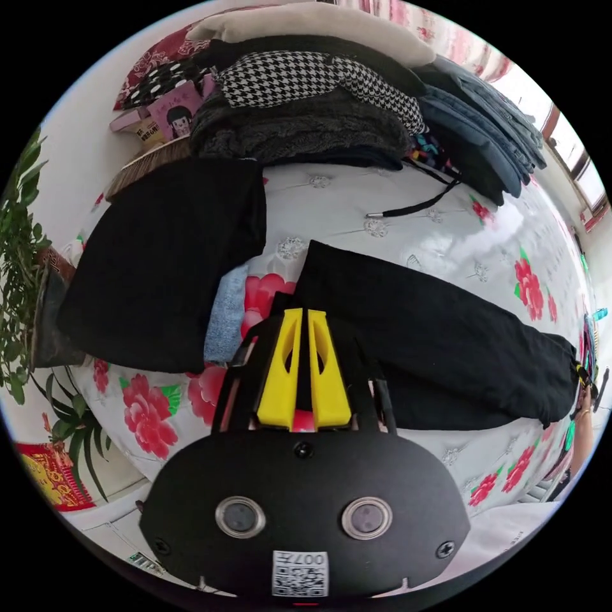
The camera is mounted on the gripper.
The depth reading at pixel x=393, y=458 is 4.1 centimetres.
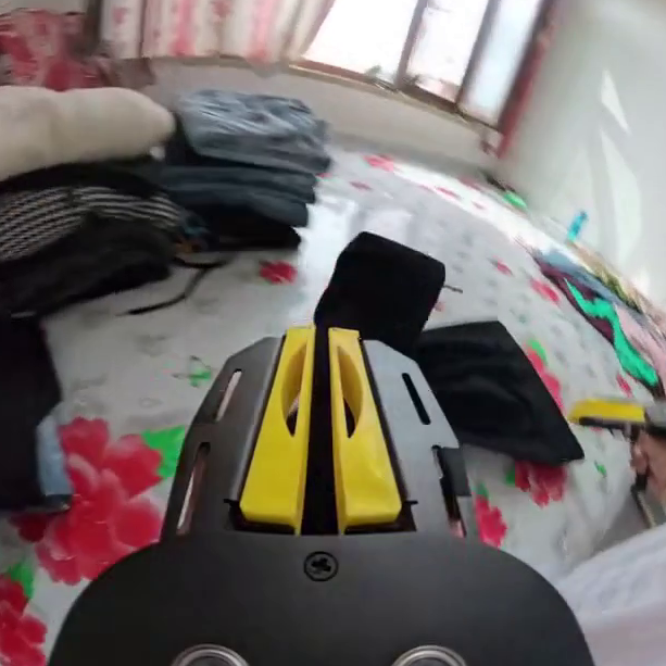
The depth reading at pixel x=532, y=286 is 91.2 centimetres.
